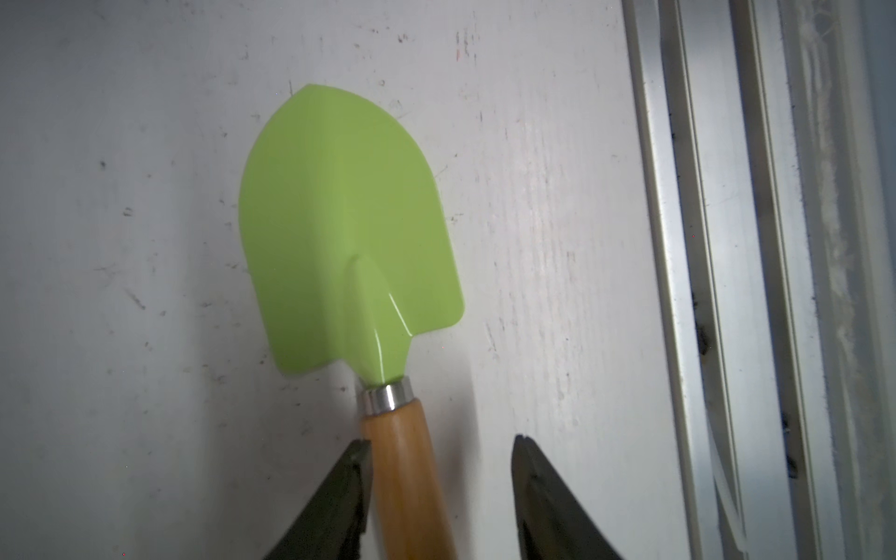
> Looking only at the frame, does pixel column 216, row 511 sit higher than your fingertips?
no
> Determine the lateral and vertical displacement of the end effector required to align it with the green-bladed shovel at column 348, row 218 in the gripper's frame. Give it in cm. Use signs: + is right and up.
(-3.5, 5.2)
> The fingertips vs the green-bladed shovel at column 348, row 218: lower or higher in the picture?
lower
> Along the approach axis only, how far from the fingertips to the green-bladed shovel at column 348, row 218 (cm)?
5.2
